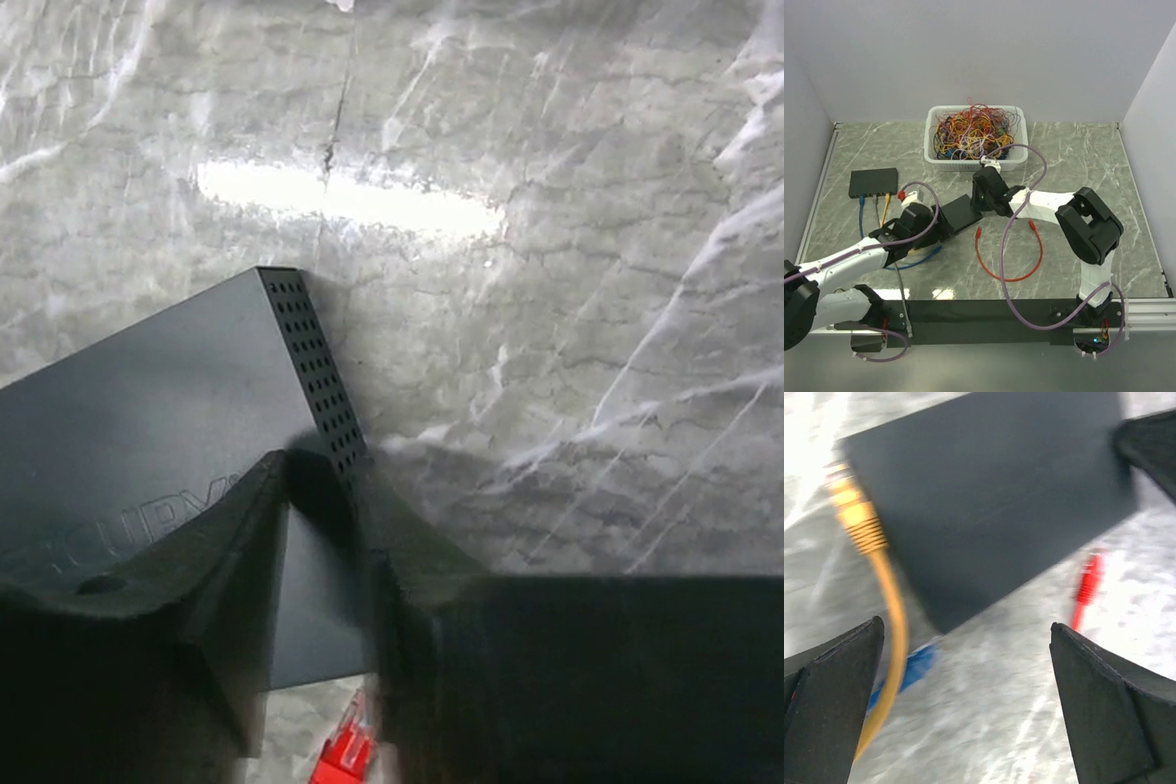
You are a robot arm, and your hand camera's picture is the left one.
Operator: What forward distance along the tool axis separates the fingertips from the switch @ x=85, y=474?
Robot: 0.8 cm
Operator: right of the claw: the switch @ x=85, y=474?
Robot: no
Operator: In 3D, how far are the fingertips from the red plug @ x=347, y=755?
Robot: 8.9 cm
